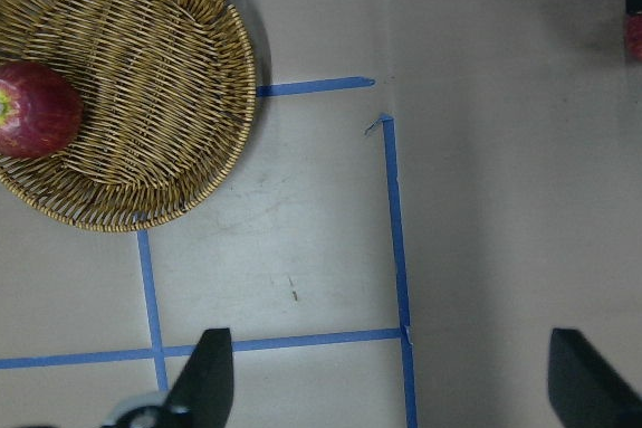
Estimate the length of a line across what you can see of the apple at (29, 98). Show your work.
Real size ≈ 7.5 cm
Opposite edges: (29, 62), (29, 157)
Size in pixels = 157 − 62 = 95 px
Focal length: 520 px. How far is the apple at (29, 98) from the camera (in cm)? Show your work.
Distance from the camera = focal length × real size ÷ size in pixels = 520 × 7.5 ÷ 95 = 41.1 cm
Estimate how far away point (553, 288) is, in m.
0.492
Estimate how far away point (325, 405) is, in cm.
51.1
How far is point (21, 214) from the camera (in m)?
0.488
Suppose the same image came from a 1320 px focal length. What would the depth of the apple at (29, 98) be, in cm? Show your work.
Distance from the camera = focal length × real size ÷ size in pixels = 1320 × 7.5 ÷ 95 = 104.2 cm
